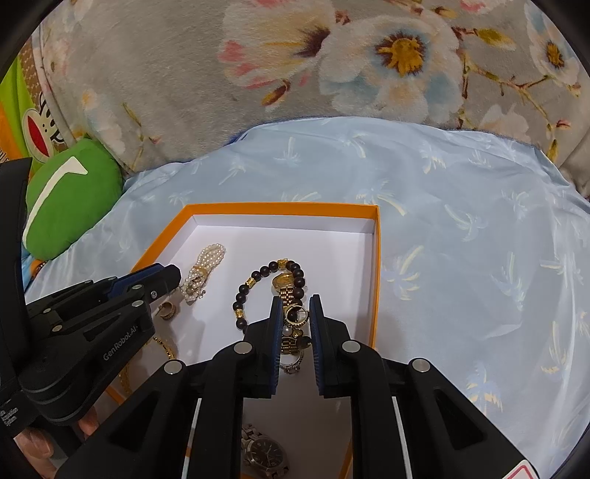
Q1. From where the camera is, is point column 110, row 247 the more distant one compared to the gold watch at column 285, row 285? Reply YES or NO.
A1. YES

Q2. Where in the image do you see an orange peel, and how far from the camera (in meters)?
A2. Not in this picture

